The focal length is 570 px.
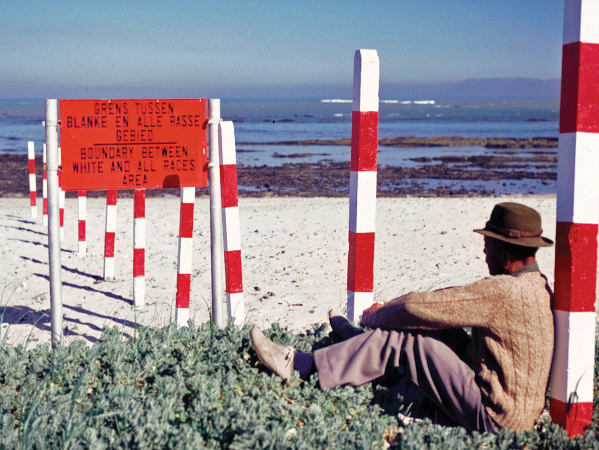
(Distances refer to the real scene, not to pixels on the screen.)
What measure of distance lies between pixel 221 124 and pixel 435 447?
264 centimetres

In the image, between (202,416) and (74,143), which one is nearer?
(202,416)

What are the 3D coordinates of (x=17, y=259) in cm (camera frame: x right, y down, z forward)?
(-401, 49, 806)

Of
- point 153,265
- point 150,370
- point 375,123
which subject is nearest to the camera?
point 150,370

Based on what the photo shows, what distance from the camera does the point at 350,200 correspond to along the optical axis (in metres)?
3.97

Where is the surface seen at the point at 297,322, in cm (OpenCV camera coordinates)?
(-2, 97, 564)

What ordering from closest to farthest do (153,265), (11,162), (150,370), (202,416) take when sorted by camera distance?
(202,416) → (150,370) → (153,265) → (11,162)

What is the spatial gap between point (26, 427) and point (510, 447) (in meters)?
2.29

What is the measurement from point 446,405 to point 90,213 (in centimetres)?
947

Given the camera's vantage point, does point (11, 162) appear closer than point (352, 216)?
No

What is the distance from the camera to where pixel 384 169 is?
67.1 feet

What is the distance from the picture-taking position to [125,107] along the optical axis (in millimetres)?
4053

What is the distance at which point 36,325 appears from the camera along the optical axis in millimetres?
5792

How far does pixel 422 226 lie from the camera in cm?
939

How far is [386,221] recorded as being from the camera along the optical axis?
32.2 feet

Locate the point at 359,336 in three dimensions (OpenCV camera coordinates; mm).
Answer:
(336, 626, 3210)

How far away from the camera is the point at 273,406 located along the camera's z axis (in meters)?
2.84

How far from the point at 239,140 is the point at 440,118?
4286 cm

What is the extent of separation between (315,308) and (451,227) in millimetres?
3945

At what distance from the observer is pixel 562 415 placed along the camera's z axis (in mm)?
3030

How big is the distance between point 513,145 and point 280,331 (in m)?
30.4

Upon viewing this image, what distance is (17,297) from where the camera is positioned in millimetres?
6635
